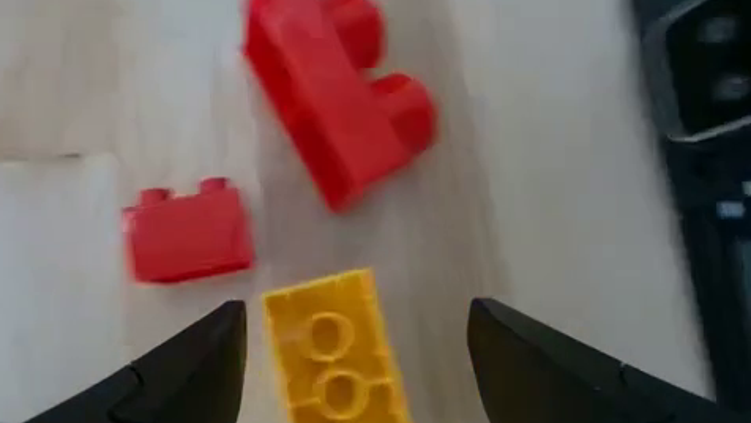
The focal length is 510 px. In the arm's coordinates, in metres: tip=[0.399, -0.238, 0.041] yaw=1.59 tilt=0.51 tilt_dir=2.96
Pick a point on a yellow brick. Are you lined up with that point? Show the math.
Yellow brick: pixel (341, 400)
Going straight down, the gripper lands at: (342, 317)
Error right in the picture ≈ 0.000 m
Error up in the picture ≈ -0.023 m
Picture right, in the arm's axes = (cos(yaw), sin(yaw)) = (cos(1.59), sin(1.59)) = (-0.019, 1.000)
Picture up, in the arm's axes = (-sin(yaw), cos(yaw)) = (-1.000, -0.019)
Move = error right * picture right + error up * picture up = 0.000 * (-0.019, 1.000) + (-0.023) * (-1.000, -0.019) = (0.023, 0.000) m
Target = tip + move = (0.399, -0.238) + (0.023, 0.000) = (0.422, -0.238) m
Distance to move = sqrt(0.023^2 + 0.000^2) = 0.023 m
Lined up (within 0.02 m)? 0.023 >= 0.02, so no
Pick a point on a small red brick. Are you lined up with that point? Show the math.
Small red brick: pixel (186, 234)
Going straight down, the gripper lands at: (342, 317)
Error right in the picture ≈ -0.042 m
Error up in the picture ≈ 0.021 m
Picture right, in the arm's axes = (cos(yaw), sin(yaw)) = (cos(1.59), sin(1.59)) = (-0.019, 1.000)
Picture up, in the arm's axes = (-sin(yaw), cos(yaw)) = (-1.000, -0.019)
Move = error right * picture right + error up * picture up = -0.042 * (-0.019, 1.000) + 0.021 * (-1.000, -0.019) = (-0.020, -0.042) m
Target = tip + move = (0.399, -0.238) + (-0.020, -0.042) = (0.379, -0.280) m
Distance to move = sqrt((-0.020)^2 + (-0.042)^2) = 0.047 m
Lined up (within 0.02 m)? 0.047 >= 0.02, so no
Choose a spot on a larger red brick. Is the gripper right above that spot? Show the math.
Larger red brick: pixel (336, 92)
Going straight down, the gripper lands at: (342, 317)
Error right in the picture ≈ -0.002 m
Error up in the picture ≈ 0.060 m
Picture right, in the arm's axes = (cos(yaw), sin(yaw)) = (cos(1.59), sin(1.59)) = (-0.019, 1.000)
Picture up, in the arm's axes = (-sin(yaw), cos(yaw)) = (-1.000, -0.019)
Move = error right * picture right + error up * picture up = -0.002 * (-0.019, 1.000) + 0.060 * (-1.000, -0.019) = (-0.060, -0.003) m
Target = tip + move = (0.399, -0.238) + (-0.060, -0.003) = (0.339, -0.241) m
Distance to move = sqrt((-0.060)^2 + (-0.003)^2) = 0.060 m
Lined up (within 0.02 m)? 0.060 >= 0.02, so no
